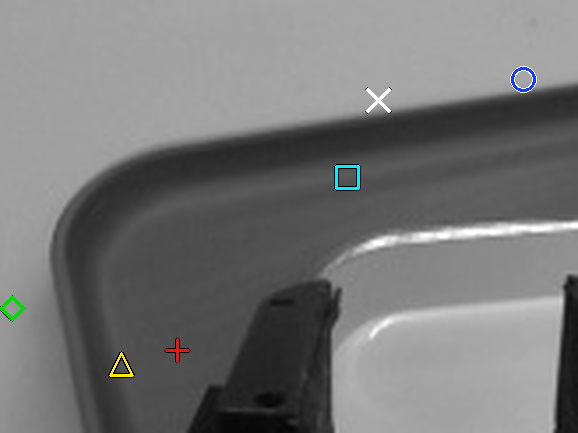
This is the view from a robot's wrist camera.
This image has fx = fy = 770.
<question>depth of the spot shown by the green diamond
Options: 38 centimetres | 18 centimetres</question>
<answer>18 centimetres</answer>
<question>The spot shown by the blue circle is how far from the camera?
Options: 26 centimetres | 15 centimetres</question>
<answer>26 centimetres</answer>
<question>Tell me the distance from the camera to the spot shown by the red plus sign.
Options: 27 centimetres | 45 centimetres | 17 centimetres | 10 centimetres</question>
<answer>17 centimetres</answer>
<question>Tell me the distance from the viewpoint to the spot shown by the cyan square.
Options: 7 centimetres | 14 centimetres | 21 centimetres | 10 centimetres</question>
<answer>21 centimetres</answer>
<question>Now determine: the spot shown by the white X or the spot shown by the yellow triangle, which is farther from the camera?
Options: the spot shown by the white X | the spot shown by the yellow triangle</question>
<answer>the spot shown by the white X</answer>
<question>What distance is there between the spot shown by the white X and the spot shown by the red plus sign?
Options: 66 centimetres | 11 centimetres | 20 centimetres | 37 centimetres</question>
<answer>11 centimetres</answer>
